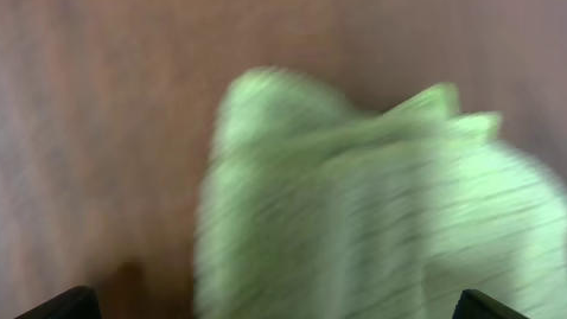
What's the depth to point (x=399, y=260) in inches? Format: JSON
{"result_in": 6.0}
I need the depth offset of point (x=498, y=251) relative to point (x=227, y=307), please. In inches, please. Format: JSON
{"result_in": 2.1}
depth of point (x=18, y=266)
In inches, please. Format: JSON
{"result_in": 4.0}
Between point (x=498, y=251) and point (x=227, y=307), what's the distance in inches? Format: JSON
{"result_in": 5.1}
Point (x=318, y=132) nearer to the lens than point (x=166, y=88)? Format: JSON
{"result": false}
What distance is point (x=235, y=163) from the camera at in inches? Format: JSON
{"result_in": 5.0}
